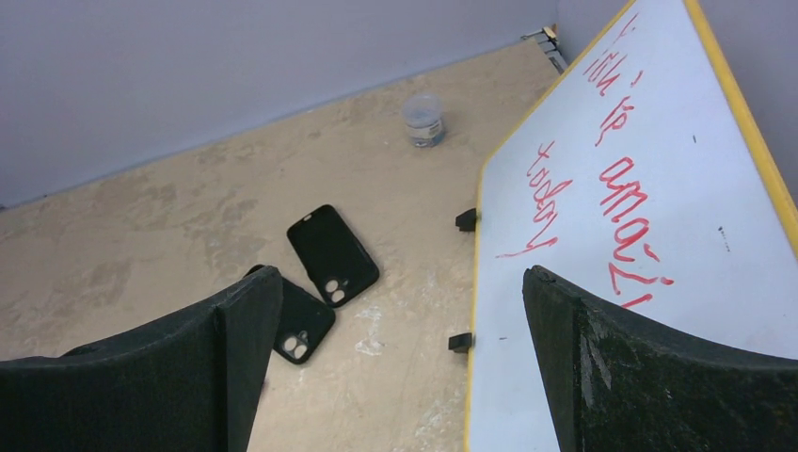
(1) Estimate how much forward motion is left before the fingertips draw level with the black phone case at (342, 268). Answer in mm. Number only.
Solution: 204
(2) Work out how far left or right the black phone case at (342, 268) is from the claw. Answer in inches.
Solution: left: 3.1
